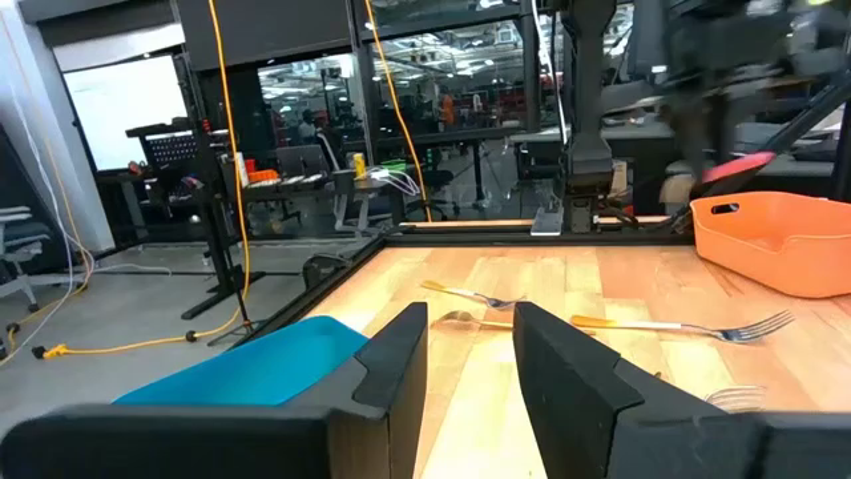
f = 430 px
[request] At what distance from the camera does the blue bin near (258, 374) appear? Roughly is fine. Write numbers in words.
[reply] forty-two centimetres
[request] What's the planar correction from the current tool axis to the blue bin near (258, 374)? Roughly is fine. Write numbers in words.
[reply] left eighteen centimetres, down twenty-one centimetres
